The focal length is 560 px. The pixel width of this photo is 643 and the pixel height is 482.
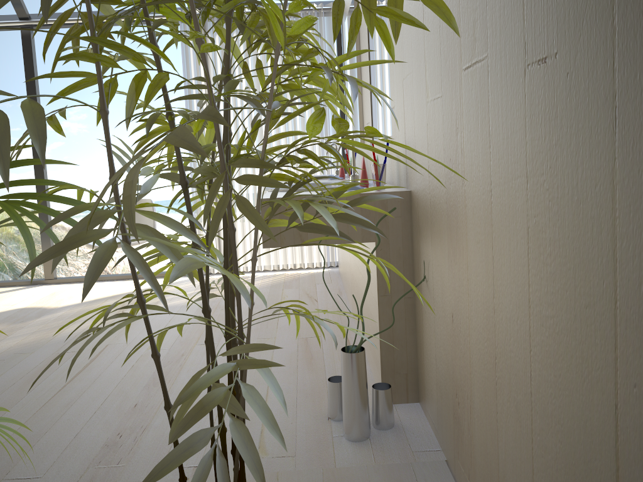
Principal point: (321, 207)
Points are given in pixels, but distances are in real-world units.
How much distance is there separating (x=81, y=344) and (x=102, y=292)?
1291 millimetres

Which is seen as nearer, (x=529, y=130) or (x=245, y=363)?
(x=245, y=363)

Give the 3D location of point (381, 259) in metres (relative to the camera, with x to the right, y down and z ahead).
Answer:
(0.09, 0.08, 0.87)

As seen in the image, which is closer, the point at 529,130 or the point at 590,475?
the point at 590,475

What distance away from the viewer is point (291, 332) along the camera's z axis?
2920mm

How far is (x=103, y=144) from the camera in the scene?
46.0 ft

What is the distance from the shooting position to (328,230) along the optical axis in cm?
81

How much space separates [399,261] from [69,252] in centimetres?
1357

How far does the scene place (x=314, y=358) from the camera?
8.31ft

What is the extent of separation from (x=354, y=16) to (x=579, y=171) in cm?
38

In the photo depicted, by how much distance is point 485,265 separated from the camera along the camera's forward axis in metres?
1.18

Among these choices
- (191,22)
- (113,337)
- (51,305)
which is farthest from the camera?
(51,305)

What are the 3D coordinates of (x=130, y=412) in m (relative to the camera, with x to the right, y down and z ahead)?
(-0.71, 0.76, 2.07)

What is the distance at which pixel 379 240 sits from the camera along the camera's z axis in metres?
1.69

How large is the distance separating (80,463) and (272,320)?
60.1 inches

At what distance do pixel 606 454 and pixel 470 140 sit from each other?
70 cm

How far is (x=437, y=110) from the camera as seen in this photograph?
4.99 ft

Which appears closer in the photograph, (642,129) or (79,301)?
(642,129)

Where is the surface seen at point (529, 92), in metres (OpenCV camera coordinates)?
(0.34, -0.19, 0.91)

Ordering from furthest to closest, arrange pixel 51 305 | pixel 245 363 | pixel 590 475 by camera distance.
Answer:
pixel 51 305 → pixel 590 475 → pixel 245 363

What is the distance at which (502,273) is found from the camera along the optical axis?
1083mm

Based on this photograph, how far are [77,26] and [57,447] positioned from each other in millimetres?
1472

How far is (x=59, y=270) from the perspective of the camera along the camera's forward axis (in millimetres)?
13741
